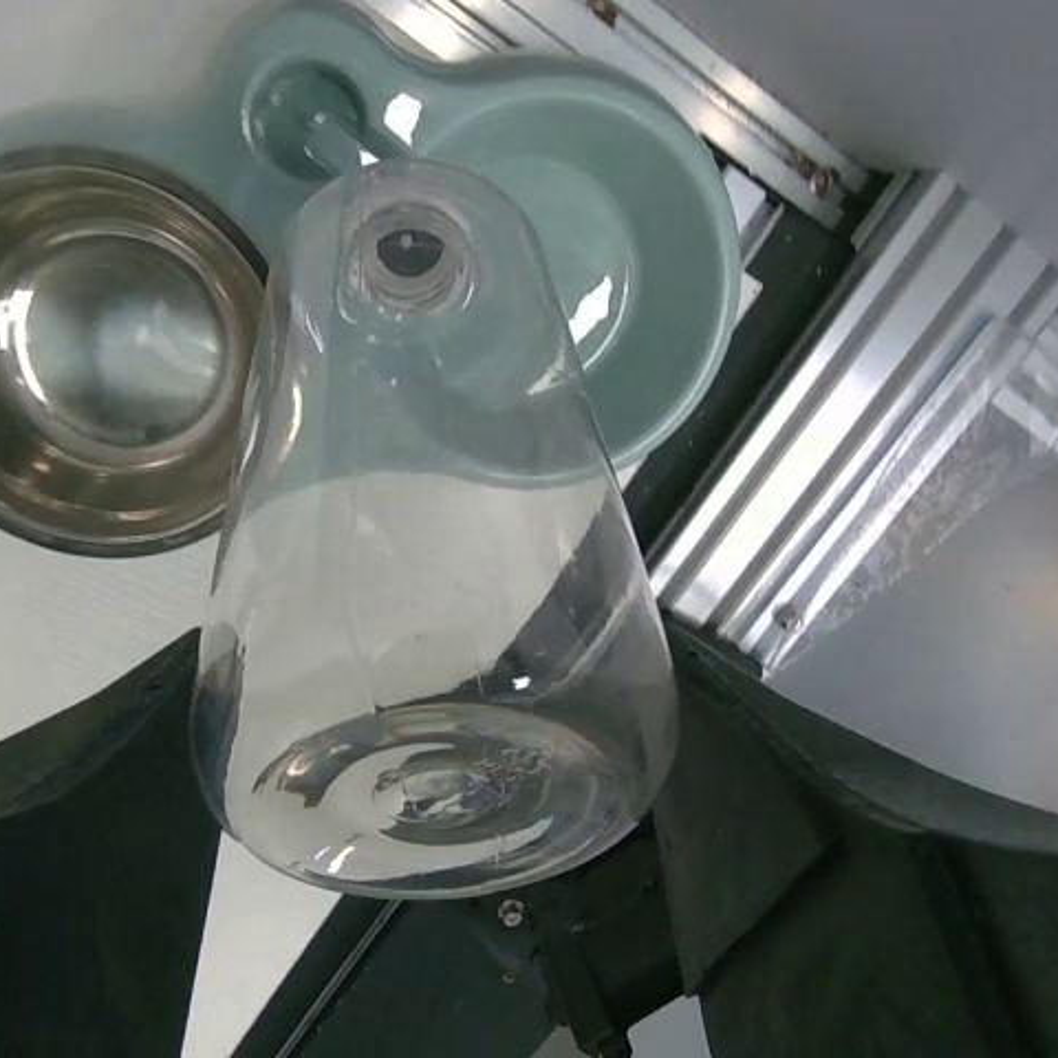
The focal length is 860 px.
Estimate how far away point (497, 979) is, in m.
0.486
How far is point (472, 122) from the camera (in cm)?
26.8
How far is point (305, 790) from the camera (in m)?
0.111
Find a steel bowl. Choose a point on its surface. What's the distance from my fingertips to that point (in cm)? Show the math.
Where the fingertips would meet: at (439, 642), depth ≈ 14.9 cm
Steel bowl: at (71, 296), depth ≈ 29.8 cm
Forward = object depth - fingertip depth = 29.8 - 14.9 = 14.9 cm
Right of the fingertips ≈ -13.0 cm
Down from the fingertips ≈ -10.3 cm
Straight-line distance = √(forward² + right² + down²) = √(14.9² + (-13.0)² + (-10.3)²) = 22.3 cm
